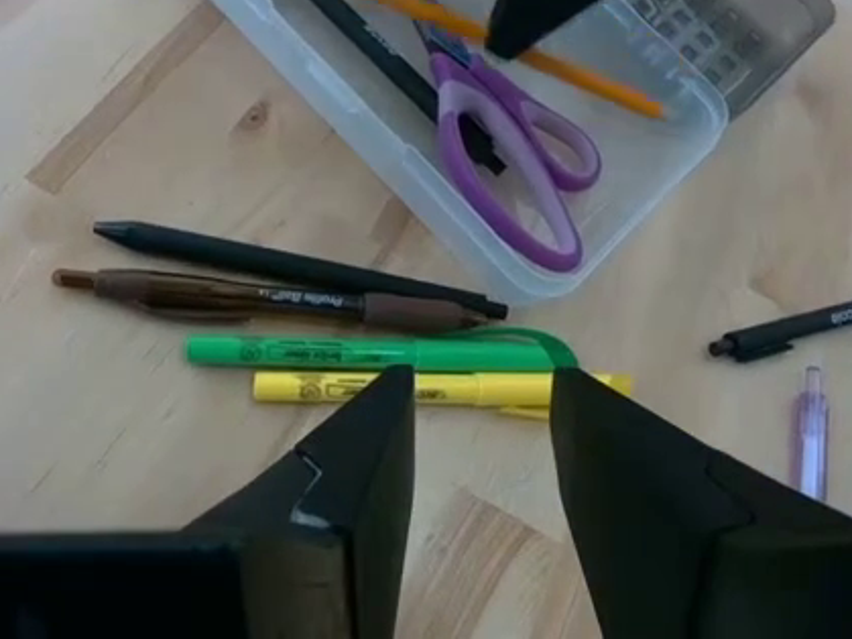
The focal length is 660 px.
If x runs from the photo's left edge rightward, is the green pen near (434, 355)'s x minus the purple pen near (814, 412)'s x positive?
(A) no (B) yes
(A) no
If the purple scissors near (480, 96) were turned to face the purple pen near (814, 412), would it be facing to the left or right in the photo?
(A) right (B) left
(A) right
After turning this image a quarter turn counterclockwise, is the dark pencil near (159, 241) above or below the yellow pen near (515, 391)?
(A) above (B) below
(B) below
